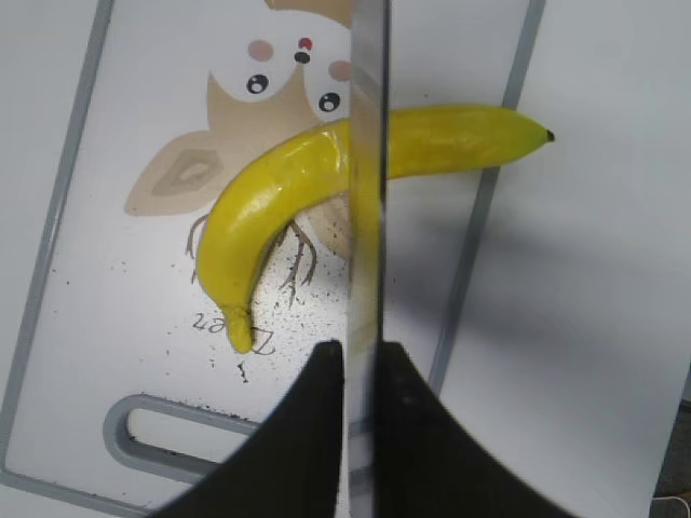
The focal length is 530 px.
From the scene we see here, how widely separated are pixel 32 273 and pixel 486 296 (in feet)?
0.787

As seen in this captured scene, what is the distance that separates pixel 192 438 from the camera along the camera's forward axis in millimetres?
79

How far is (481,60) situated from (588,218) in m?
0.098

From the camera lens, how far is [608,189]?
27.5 cm

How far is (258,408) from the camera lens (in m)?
0.279

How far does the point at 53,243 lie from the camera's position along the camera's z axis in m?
0.279

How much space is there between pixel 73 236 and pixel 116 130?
0.197 ft

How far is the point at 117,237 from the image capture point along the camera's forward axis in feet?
0.911

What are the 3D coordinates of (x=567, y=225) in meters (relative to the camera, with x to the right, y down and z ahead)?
(0.114, -0.009, 0.277)

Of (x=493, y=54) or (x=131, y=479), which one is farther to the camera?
(x=493, y=54)

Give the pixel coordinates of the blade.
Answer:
(367, 162)

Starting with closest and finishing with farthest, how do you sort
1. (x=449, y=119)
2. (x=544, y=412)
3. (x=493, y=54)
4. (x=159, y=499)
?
(x=159, y=499)
(x=544, y=412)
(x=449, y=119)
(x=493, y=54)

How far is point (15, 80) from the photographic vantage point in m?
0.279

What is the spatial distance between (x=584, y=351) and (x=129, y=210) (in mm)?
250

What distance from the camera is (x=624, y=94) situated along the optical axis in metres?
0.272

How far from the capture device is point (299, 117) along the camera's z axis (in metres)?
0.272

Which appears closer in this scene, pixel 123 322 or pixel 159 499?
pixel 159 499

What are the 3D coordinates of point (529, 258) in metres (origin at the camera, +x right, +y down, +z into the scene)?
(0.095, 0.008, 0.279)
